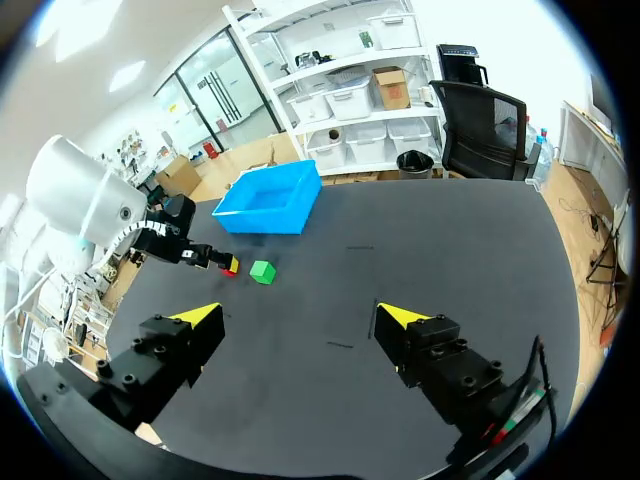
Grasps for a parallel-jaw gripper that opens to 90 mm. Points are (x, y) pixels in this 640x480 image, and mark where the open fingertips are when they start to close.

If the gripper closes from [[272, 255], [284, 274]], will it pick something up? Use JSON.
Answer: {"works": false, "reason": "slips"}

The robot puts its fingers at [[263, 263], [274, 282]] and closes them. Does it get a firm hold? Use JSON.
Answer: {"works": true}

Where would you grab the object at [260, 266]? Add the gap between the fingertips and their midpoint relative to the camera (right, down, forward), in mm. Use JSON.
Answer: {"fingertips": [[259, 291], [272, 260]], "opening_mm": 64, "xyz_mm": [-75, 75, 368]}

